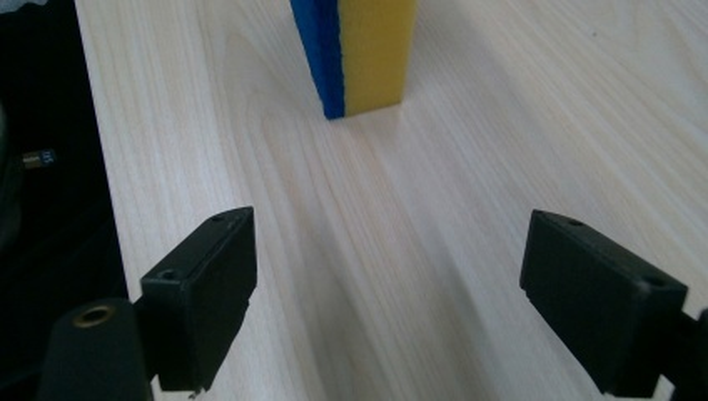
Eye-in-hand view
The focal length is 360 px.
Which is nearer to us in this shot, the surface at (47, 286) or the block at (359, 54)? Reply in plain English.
The block at (359, 54) is nearer the lens.
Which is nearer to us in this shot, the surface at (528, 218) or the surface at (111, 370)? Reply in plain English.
The surface at (111, 370) is nearer the lens.
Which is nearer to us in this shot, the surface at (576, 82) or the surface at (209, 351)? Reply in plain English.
The surface at (209, 351) is nearer the lens.
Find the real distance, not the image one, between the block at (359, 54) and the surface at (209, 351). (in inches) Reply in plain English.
About 4.0 inches.
